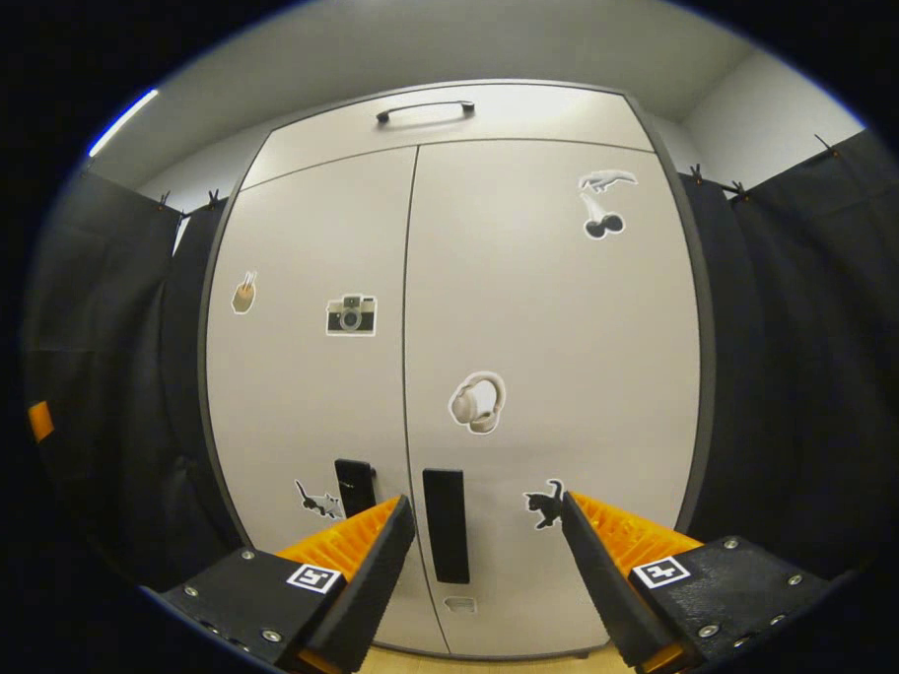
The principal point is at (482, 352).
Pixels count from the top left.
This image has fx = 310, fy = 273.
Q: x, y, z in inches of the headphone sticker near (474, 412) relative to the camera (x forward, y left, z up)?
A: (9.8, 0.3, -2.1)
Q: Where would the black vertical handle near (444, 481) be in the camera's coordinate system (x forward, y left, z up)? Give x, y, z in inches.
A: (8.9, 1.2, -4.5)
